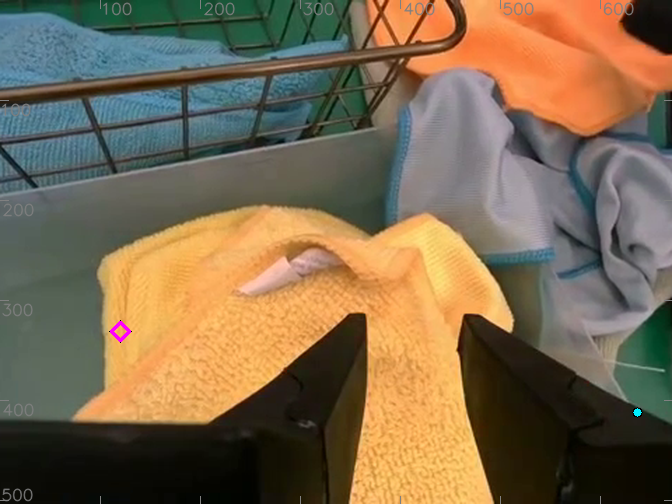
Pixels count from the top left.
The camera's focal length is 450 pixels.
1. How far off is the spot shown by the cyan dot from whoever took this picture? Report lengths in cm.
~5.9 centimeters
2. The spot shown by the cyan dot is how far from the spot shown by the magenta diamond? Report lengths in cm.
~18.1 centimeters
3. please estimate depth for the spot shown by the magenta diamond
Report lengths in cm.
~18.6 centimeters
